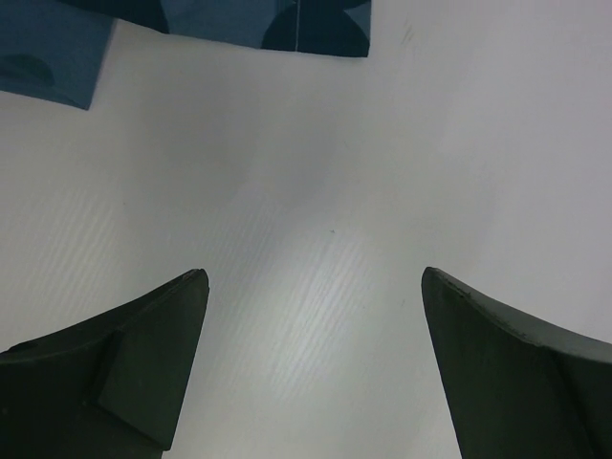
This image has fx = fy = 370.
the spot at 50,139 depth - 21.0 cm
estimated depth of the spot at 260,234 - 25.3 cm
measured depth of the spot at 173,170 - 23.1 cm
real distance the spot at 300,149 to the spot at 260,234 - 6.3 cm
camera-nearest of the spot at 68,37 and the spot at 447,286 - the spot at 447,286
estimated depth of the spot at 291,230 - 25.9 cm
